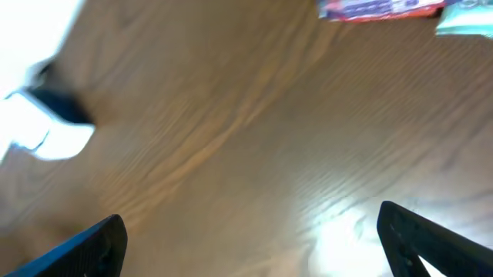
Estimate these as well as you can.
What is the two-direction offset between the gripper axis and the teal packet at (466, 19) in cm?
=> Right 19.3 centimetres / up 7.5 centimetres.
what depth is the teal packet at (466, 19) at
In cm, please.
=> 21.7 centimetres.
